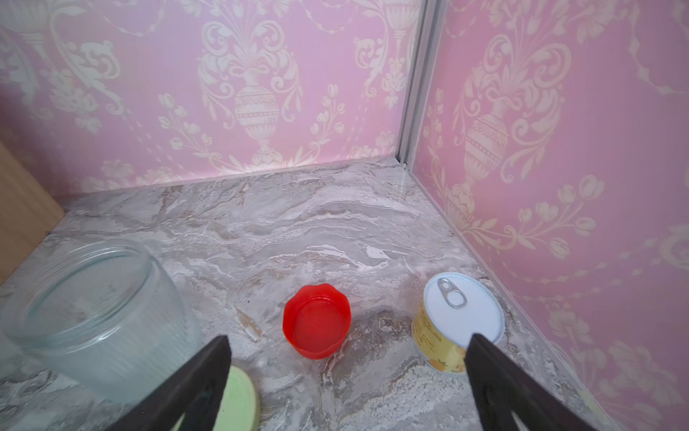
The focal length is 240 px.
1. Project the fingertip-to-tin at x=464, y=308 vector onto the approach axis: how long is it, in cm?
11.0
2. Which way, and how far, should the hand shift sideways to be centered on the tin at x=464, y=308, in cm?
right: 11.6
